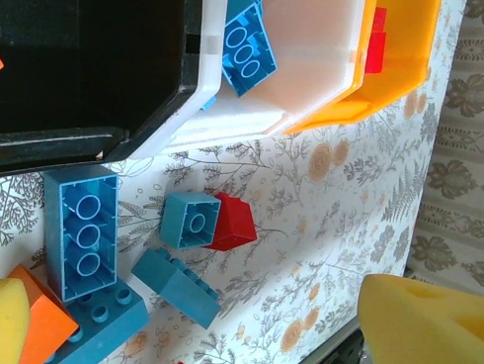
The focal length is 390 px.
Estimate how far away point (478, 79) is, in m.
0.592
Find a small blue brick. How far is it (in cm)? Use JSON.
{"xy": [164, 273], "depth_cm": 23.6}
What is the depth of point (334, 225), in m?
0.433
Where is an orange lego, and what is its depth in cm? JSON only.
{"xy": [51, 325], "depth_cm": 18.2}
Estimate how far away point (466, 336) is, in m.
0.062
